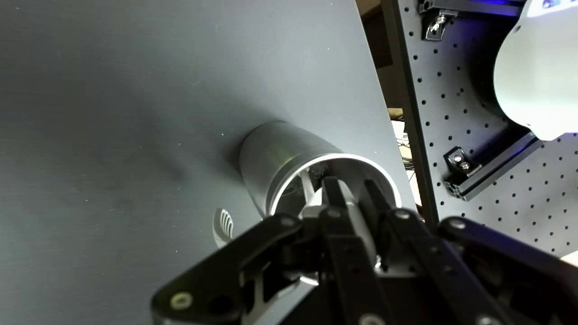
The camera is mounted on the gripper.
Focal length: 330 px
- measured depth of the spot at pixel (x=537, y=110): 0.396 m
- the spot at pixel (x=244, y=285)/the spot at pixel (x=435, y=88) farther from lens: the spot at pixel (x=435, y=88)
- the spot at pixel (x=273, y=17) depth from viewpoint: 0.390 m
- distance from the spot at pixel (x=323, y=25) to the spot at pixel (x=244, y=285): 0.374 m
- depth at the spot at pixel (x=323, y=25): 0.403 m
